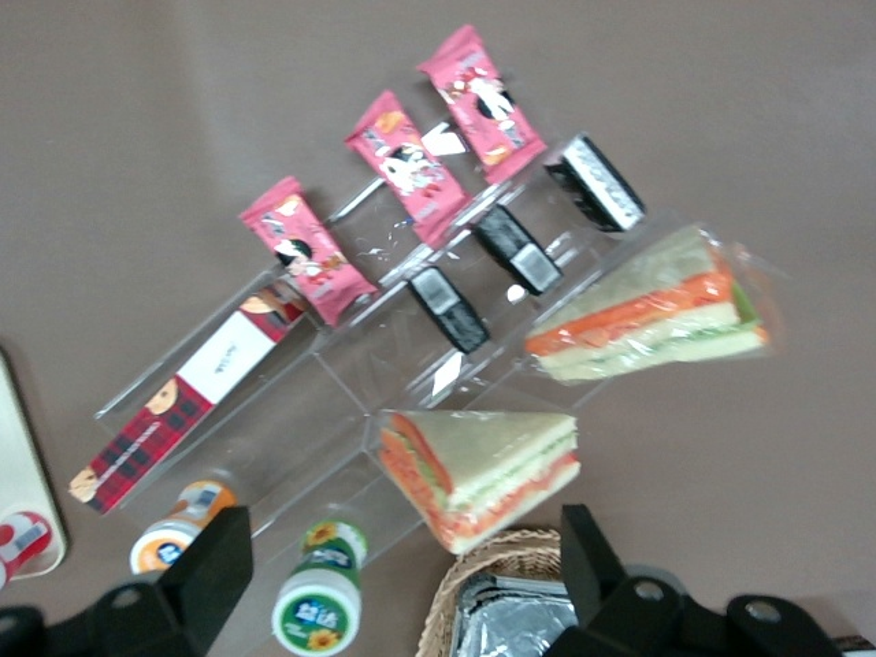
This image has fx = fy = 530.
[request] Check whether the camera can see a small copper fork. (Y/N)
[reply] N
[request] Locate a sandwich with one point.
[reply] (648, 310)
